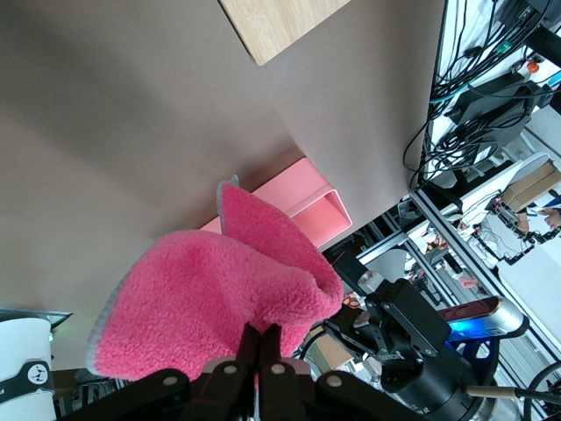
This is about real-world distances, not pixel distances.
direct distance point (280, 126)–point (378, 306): 0.36 m
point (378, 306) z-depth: 0.34 m
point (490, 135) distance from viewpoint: 0.99 m
